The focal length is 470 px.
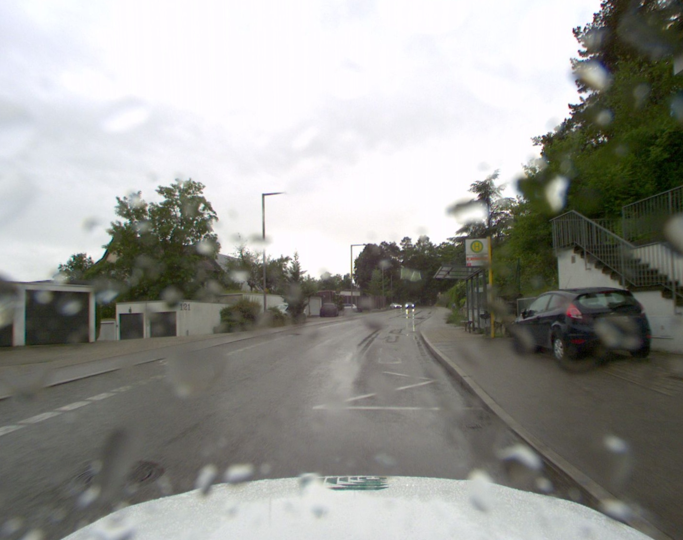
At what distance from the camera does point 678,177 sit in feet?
55.7

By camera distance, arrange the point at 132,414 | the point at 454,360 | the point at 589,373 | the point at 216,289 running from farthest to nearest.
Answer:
the point at 216,289 → the point at 454,360 → the point at 589,373 → the point at 132,414

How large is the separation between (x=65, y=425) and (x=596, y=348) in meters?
8.77

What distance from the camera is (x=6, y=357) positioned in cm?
1363

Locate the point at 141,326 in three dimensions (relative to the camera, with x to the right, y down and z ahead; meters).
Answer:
(-13.63, 3.84, 31.58)

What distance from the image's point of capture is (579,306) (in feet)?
29.0

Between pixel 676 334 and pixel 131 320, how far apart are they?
31226 mm

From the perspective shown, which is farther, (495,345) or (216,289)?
(216,289)

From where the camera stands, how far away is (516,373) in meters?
8.29

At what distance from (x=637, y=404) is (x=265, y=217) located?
24561mm

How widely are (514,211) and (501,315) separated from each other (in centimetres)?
453

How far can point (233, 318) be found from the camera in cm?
2637

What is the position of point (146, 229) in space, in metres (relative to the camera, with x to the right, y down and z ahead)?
(-15.84, -3.14, 38.22)

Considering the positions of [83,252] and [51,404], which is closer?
[51,404]

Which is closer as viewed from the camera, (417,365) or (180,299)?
(417,365)

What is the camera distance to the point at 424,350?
46.4 feet

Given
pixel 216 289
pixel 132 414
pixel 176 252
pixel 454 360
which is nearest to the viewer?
pixel 132 414

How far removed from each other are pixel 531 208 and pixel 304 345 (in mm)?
9351

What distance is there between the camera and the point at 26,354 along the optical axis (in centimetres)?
1447

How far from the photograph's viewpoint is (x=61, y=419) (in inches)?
234

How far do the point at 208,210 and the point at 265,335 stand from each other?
20.8 m

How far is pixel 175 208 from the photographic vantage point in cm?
3864

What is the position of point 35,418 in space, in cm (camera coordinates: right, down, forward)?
(-404, 194, 605)
